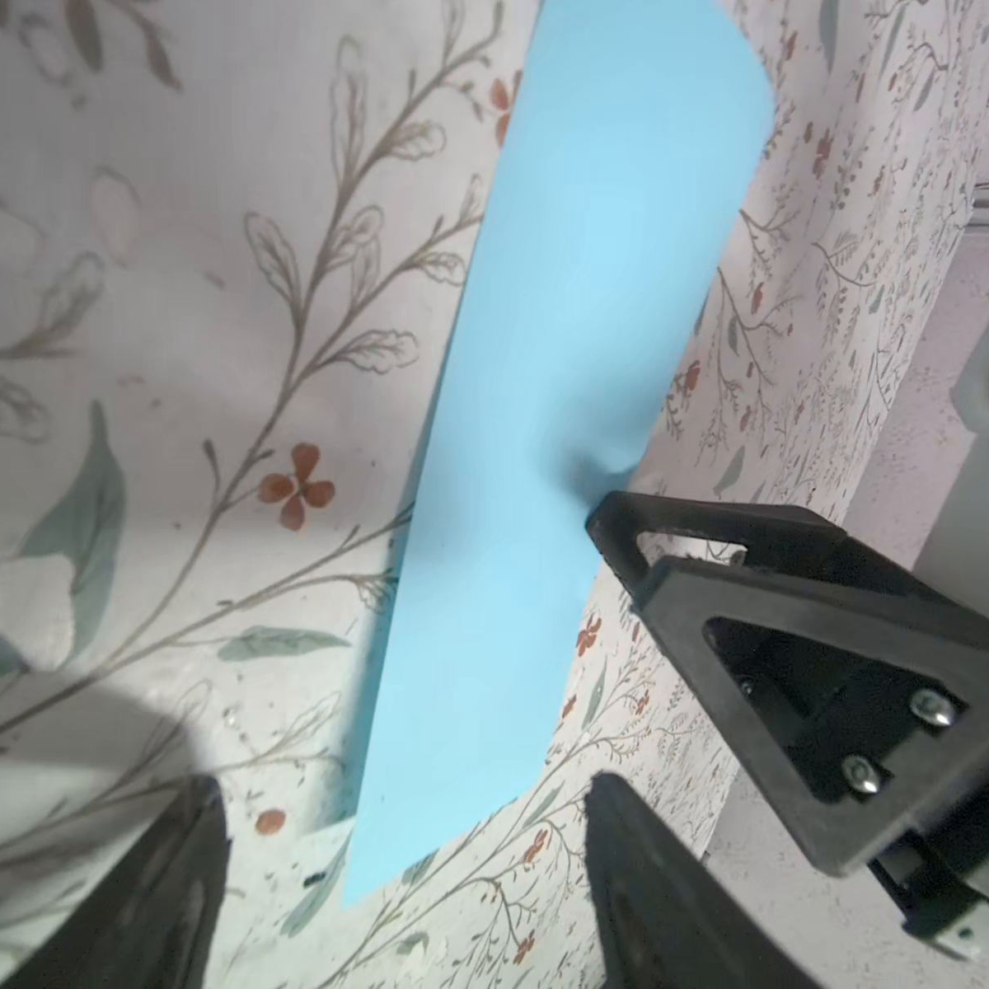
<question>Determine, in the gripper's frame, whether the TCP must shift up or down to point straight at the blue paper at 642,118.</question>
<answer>up</answer>
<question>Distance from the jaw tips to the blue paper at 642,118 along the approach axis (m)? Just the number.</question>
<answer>0.090</answer>
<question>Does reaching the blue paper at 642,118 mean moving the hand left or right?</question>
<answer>right</answer>
